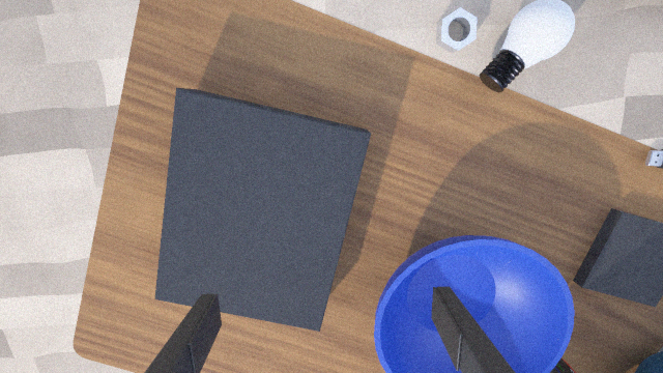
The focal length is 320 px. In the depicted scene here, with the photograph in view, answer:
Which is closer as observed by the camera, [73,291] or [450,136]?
[450,136]

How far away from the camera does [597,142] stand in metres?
0.173

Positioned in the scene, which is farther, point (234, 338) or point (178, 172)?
point (234, 338)

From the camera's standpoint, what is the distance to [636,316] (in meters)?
0.200

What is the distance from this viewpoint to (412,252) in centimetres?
18.9

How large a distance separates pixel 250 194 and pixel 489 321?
0.523 ft

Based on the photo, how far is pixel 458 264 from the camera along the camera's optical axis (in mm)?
187

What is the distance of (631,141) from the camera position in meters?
0.172

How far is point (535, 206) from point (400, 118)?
9.2 cm

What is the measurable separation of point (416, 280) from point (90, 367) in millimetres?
217

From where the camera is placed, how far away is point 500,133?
0.562 ft

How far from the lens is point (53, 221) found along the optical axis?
18.4 cm

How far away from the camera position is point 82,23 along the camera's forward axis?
15.8cm

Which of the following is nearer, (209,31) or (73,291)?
(209,31)

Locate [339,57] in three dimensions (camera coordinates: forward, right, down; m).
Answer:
(0.162, 0.004, -0.064)

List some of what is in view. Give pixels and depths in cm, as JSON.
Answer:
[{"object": "nut", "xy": [466, 26], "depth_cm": 15.4}, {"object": "bulb", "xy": [529, 40], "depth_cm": 14.0}, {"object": "box", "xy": [256, 207], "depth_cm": 15.7}, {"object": "tile", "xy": [626, 259], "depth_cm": 18.2}, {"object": "bowl", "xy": [492, 294], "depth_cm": 19.2}]

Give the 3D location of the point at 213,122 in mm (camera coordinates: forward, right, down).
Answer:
(146, -53, -29)

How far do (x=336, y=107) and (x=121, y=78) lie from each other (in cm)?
11.0
